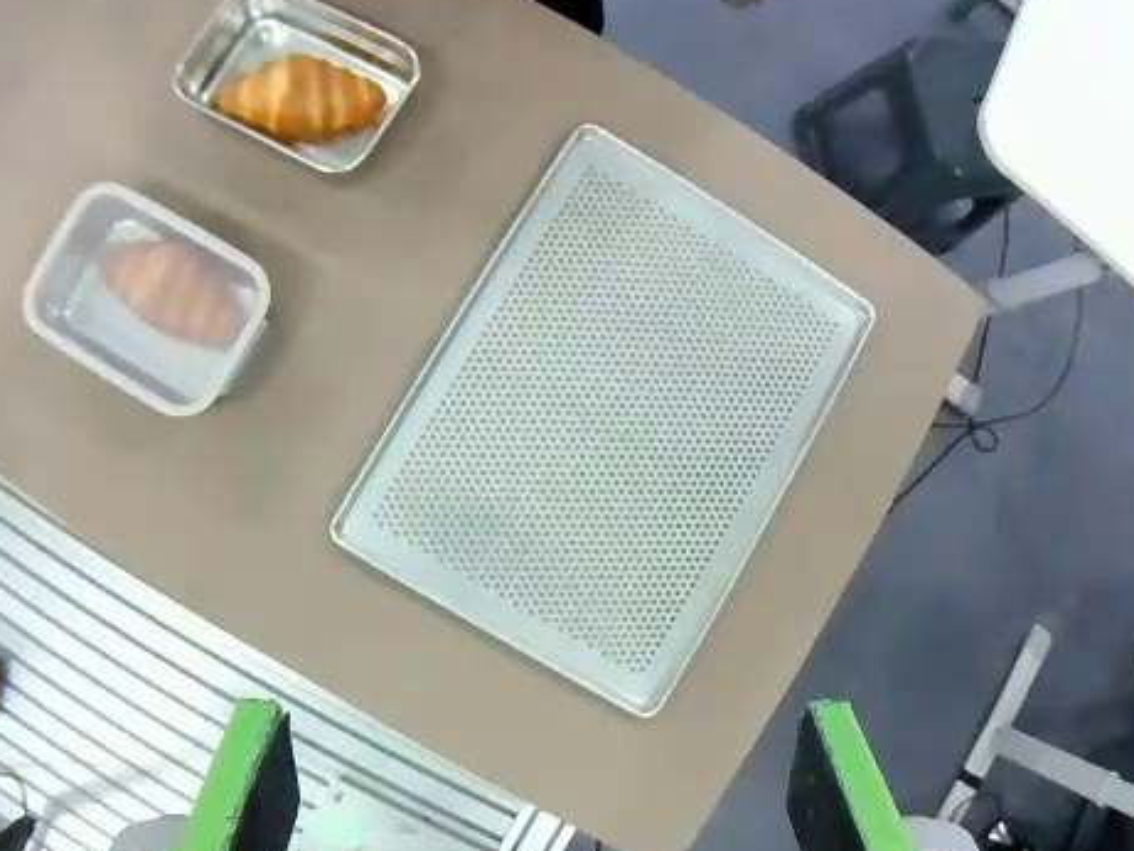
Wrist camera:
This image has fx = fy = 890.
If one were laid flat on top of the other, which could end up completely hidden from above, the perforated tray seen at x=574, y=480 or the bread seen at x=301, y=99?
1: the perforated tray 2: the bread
2
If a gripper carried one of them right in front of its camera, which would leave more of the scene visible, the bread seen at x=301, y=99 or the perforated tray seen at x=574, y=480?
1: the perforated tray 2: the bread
2
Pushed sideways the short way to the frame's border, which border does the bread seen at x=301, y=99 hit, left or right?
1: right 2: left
2
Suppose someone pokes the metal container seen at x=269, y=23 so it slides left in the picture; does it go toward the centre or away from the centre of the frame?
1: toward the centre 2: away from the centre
2
